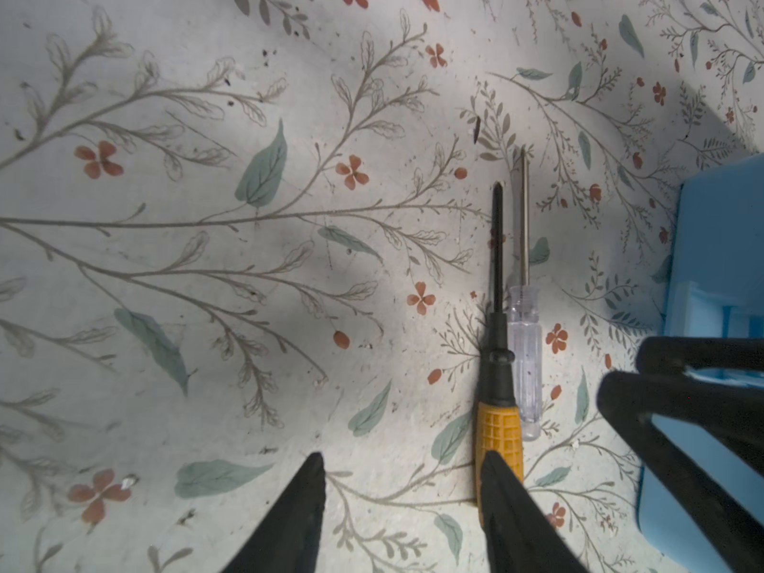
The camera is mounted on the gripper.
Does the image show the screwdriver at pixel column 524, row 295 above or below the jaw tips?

Above.

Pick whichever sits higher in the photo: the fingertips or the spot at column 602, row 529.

The fingertips.

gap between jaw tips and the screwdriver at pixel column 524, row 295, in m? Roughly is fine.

Approximately 0.12m.

